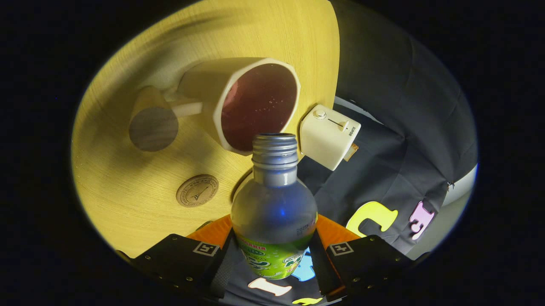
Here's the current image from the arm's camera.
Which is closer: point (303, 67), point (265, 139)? Point (303, 67) and point (265, 139) differ in depth, and the closer of them is point (265, 139).
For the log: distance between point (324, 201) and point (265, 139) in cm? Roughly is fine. Straight-line distance, point (324, 201) to point (265, 139): 69 centimeters.
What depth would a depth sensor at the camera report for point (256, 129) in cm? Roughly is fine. Point (256, 129) lies at roughly 15 centimeters from the camera.
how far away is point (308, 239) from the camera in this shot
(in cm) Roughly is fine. The camera is separated from point (308, 239) by 9 centimeters.
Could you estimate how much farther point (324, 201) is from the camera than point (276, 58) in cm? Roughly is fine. The offset in depth of point (324, 201) relative to point (276, 58) is 46 centimeters.
